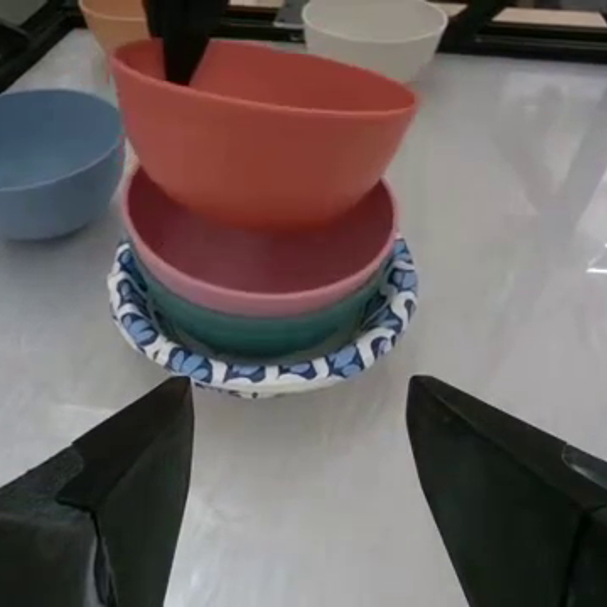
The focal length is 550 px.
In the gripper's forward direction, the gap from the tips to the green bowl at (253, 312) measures 14.7 cm.
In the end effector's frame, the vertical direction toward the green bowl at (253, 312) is down.
